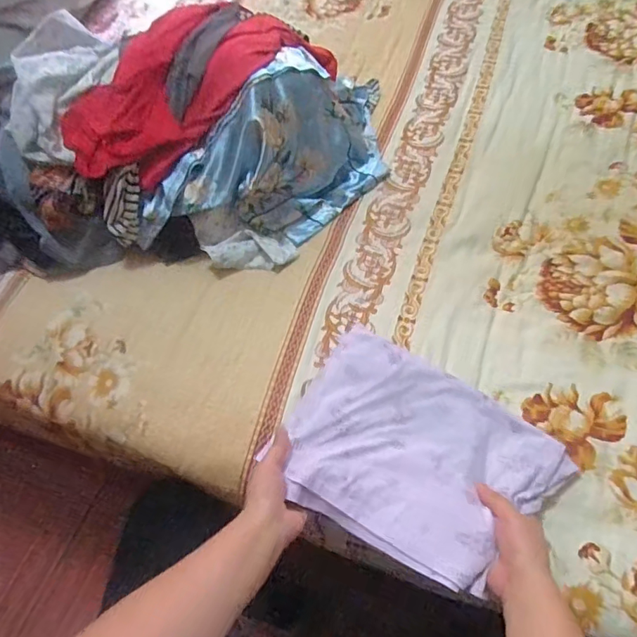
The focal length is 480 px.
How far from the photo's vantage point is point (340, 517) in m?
0.502

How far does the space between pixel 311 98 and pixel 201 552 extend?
65.0cm

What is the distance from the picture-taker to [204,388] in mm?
640

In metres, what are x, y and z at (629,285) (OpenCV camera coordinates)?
(0.441, -0.047, 0.676)

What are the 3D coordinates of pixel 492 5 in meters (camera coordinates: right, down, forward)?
(0.371, -0.668, 1.016)

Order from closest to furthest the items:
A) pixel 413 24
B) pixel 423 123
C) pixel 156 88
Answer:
pixel 156 88 < pixel 423 123 < pixel 413 24

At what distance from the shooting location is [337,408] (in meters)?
0.566

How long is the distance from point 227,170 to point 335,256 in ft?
0.667

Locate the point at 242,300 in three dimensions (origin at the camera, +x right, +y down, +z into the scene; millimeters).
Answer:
(-113, -27, 714)

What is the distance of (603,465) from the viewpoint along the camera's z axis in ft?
1.785

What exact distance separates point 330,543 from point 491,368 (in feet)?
0.976

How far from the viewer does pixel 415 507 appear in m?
0.503

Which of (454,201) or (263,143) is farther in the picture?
(454,201)

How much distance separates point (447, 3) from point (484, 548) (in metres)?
1.097

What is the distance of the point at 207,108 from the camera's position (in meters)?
0.684

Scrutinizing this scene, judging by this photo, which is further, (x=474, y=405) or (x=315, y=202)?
(x=315, y=202)

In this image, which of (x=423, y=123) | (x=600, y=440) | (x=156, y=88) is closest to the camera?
(x=600, y=440)

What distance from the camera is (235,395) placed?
628 millimetres

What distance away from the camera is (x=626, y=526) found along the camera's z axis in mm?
512

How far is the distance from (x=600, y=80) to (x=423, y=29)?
1.218 feet

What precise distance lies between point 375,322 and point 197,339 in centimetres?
25.7

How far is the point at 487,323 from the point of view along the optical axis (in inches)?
25.99

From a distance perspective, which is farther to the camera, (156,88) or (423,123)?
(423,123)
